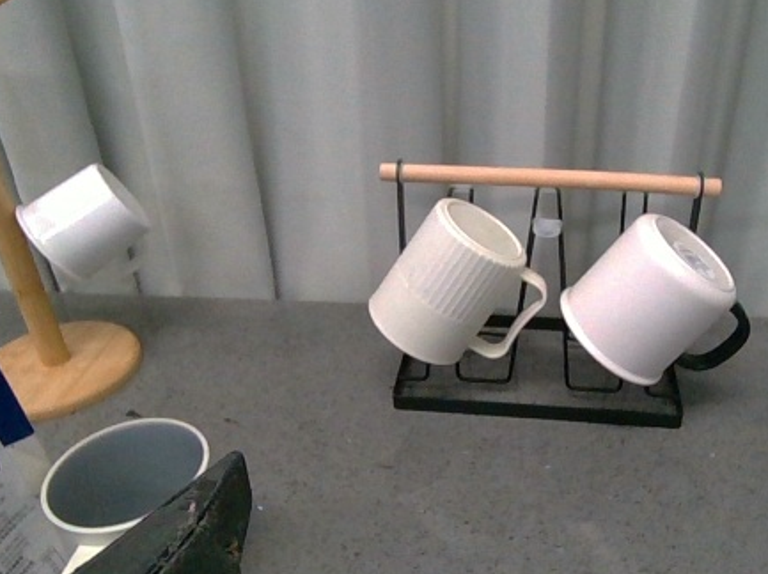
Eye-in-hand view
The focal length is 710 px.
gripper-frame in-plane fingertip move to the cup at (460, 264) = Left: 1.4 cm and down: 13.8 cm
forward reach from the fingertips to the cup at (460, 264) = 34.7 cm
